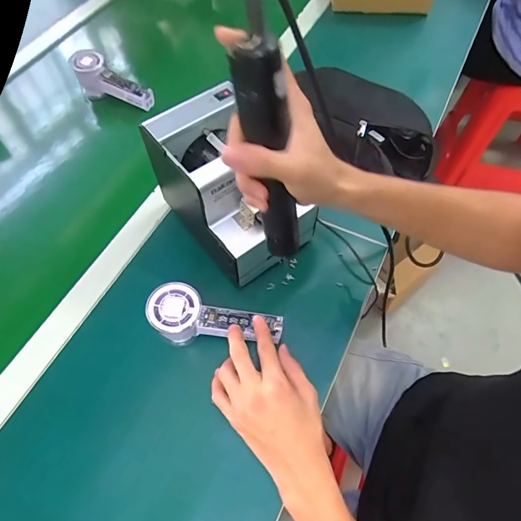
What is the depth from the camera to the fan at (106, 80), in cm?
68.1
